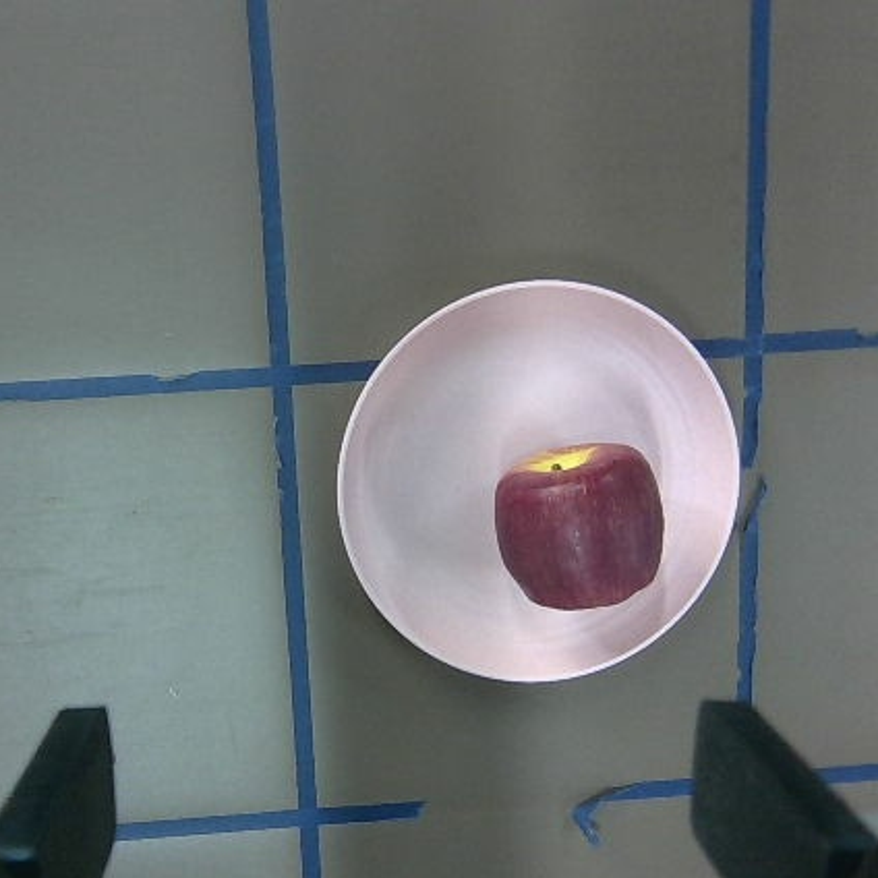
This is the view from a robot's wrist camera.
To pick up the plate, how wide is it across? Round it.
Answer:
19 cm
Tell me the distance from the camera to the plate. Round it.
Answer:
48 cm
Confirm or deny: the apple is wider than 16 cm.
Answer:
no
